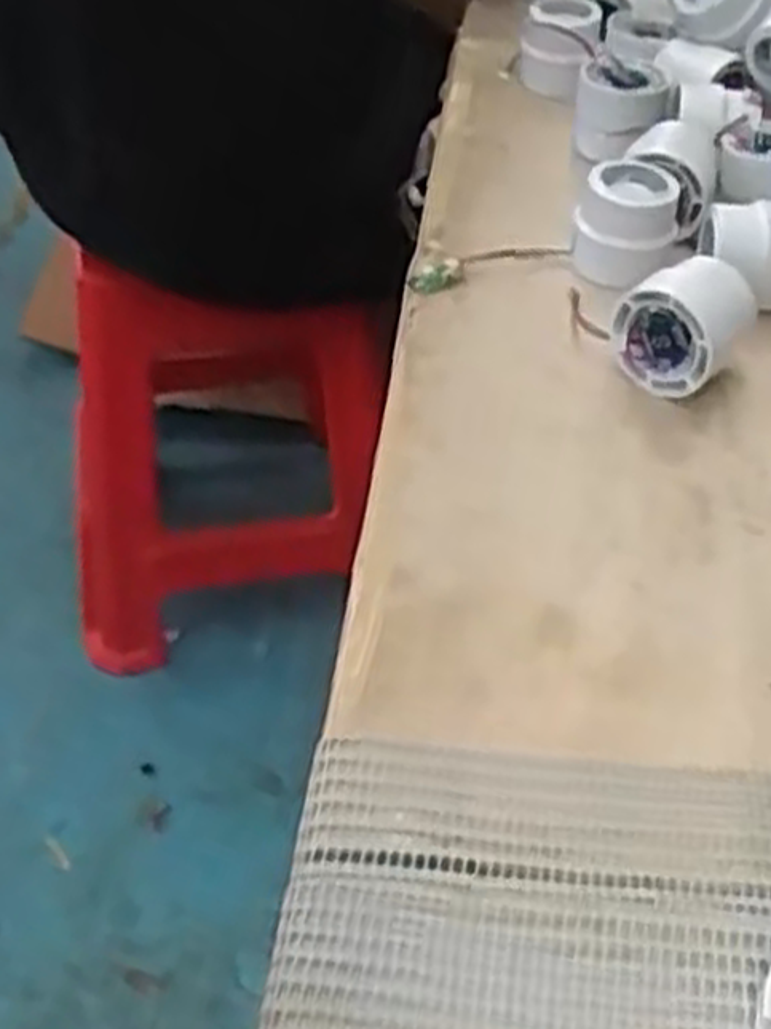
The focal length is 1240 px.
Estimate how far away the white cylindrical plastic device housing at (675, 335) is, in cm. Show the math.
Opposite edges: (736, 268), (628, 377)
True size ~ 7.4 cm
Size in pixels = sqrt((736 - 628)**2 + (377 - 268)**2) = 153 px
Depth = focal length * true size / size in pixels = 1240 * 7.4 / 153 = 60.0 cm
